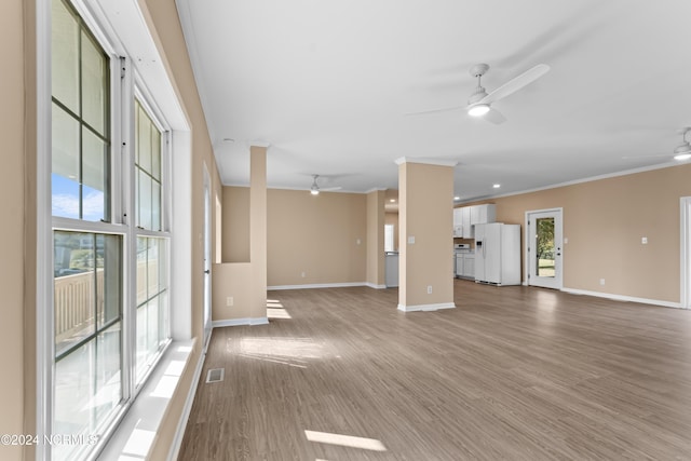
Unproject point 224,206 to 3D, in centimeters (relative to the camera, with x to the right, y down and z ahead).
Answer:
(-289, -57, 781)

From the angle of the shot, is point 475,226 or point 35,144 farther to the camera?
point 475,226

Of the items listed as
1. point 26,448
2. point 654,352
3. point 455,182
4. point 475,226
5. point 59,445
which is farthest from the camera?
point 475,226

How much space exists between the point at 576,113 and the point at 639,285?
15.4 ft

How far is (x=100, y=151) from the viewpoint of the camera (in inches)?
47.7

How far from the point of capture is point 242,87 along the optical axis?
9.79ft

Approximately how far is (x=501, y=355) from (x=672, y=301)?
4711 mm

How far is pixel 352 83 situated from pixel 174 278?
2.12 metres

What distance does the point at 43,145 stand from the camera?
2.02ft

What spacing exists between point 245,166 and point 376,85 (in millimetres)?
3878

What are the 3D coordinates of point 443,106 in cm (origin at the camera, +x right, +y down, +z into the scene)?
(99, -126, 333)

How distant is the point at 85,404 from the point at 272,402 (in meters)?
1.58

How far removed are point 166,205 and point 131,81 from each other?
984 millimetres

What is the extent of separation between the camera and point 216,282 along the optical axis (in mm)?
4621

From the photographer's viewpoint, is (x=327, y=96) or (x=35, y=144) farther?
(x=327, y=96)

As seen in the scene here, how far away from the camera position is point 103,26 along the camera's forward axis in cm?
119

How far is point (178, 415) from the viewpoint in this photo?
6.17ft

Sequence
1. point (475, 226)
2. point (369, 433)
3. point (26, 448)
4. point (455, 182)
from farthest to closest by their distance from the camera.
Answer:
point (475, 226), point (455, 182), point (369, 433), point (26, 448)

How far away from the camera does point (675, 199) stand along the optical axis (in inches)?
226

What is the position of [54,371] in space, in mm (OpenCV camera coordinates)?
(-778, 378, 877)

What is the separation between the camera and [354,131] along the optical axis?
4.11 meters

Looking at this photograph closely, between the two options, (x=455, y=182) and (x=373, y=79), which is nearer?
(x=373, y=79)

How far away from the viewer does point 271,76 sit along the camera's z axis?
276 cm
